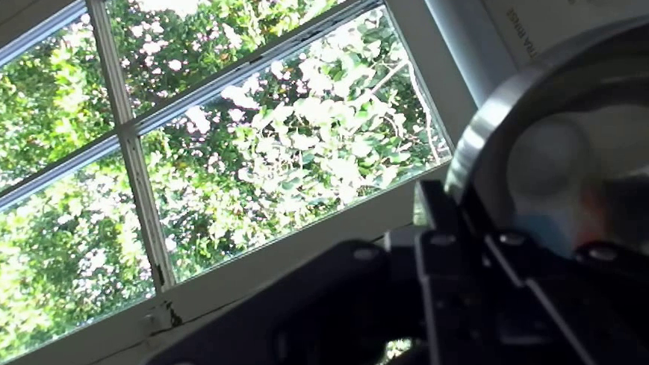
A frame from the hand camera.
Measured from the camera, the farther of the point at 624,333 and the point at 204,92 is the point at 204,92.
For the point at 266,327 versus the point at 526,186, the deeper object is the point at 526,186.
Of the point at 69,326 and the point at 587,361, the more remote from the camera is the point at 69,326.
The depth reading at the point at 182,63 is 84.3 cm.
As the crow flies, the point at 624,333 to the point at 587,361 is 1.1 cm.
